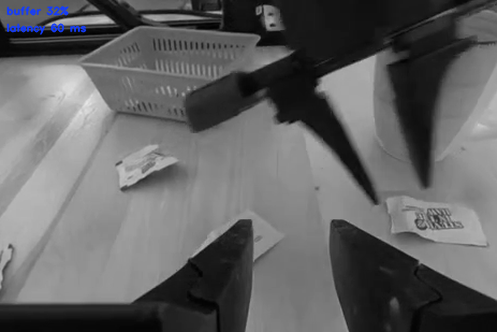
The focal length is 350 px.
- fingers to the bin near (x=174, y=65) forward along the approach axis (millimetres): 344
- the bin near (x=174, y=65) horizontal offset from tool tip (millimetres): left: 110
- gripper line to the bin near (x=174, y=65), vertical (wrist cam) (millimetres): up: 31
